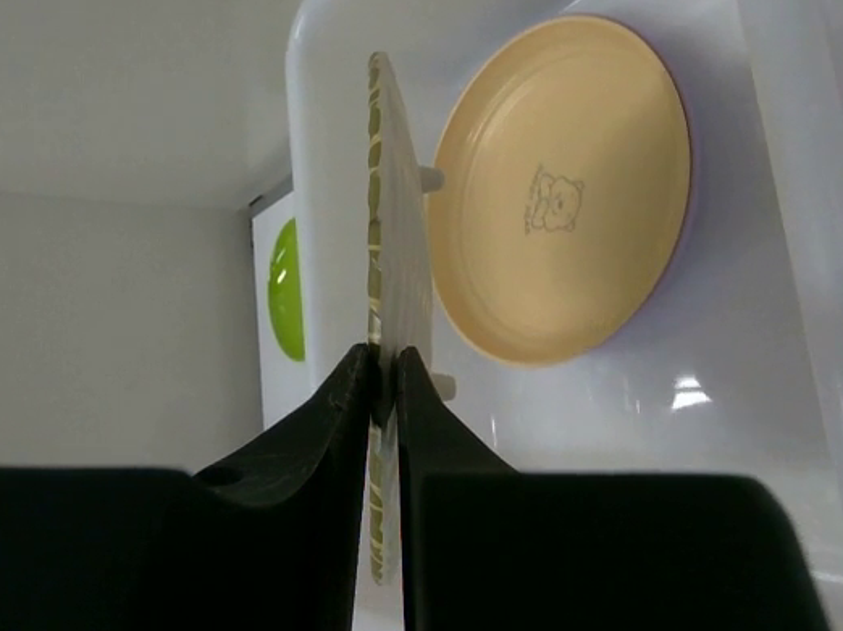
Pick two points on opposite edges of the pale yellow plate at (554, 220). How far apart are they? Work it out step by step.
True size ≈ 18.9 cm
Opposite edges: (530, 363), (590, 16)
Size in the image = √((590 − 530)² + (363 − 16)²) = 352 px
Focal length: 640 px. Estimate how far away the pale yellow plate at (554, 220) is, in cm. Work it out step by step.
Distance = focal length × true size / size in the image = 640 × 18.9 / 352 = 34.4 cm
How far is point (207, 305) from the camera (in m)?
0.814
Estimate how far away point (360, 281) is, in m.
0.412
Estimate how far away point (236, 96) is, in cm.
54.1
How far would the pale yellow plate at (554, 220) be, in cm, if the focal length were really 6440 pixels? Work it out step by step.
Distance = focal length × true size / size in the image = 6440 × 18.9 / 352 = 345.8 cm
